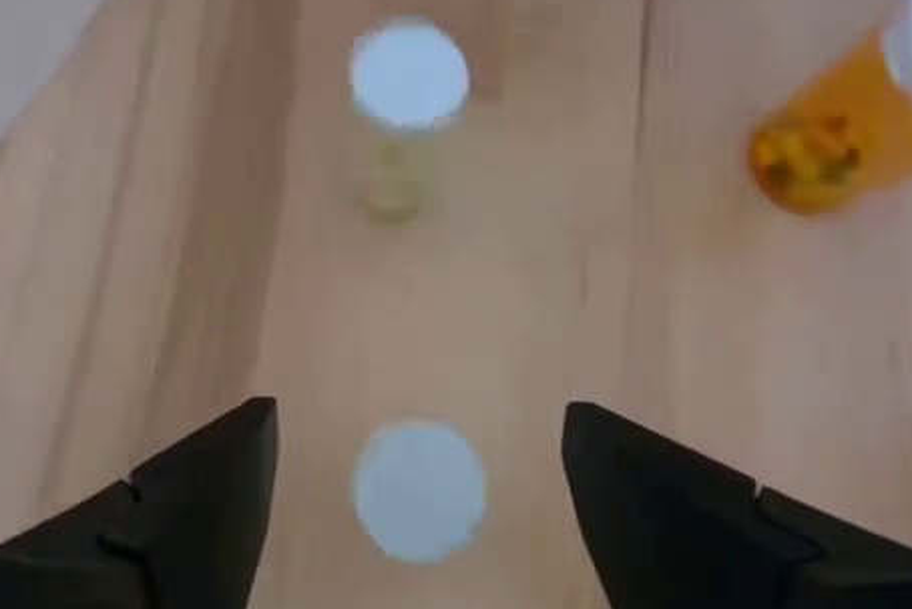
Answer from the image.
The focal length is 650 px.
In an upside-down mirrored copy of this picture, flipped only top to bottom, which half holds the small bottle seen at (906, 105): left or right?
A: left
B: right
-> B
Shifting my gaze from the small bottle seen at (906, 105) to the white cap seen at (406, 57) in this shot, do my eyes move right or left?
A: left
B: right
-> A
